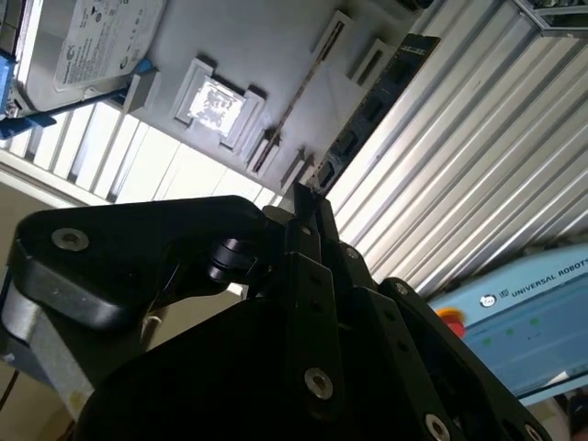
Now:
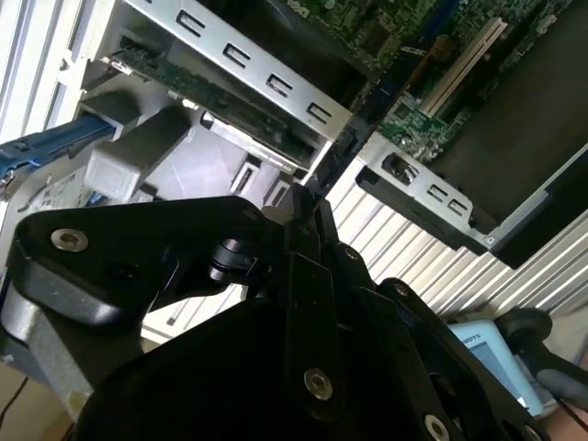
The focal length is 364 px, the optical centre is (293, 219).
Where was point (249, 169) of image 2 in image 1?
[340, 24]
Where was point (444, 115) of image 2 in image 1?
out of view
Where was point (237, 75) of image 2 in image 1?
out of view
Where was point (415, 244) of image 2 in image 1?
[519, 146]
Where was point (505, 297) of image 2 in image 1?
out of view
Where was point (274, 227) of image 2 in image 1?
on the gripper
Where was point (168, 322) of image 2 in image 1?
hidden
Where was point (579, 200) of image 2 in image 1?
out of view
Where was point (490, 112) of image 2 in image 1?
out of view
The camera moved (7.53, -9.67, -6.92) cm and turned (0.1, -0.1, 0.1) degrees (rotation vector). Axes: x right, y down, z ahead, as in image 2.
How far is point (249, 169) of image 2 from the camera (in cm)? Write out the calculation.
Same point in image 1: (340, 24)
Lens distortion: small
Without the rotation = (340, 24) rotated by (-0.1, 0.1, -0.1) degrees = (340, 25)
Disparity in y = 25 - 169 = -144 px
Pixels from centre = 25 - 219 = -194 px
Depth = (focal length * move down - pixels from centre * move ahead) / disparity = (364 * (-9.67) - (-194) * (-6.92)) / (-144) = (-3519.88 - 1342.48) / (-144) = -4862.36 / (-144) = 33.8 cm
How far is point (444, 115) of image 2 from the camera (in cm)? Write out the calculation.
Same point in image 1: out of view, so can't triangulate
Depth by eye ~ 32.3 cm
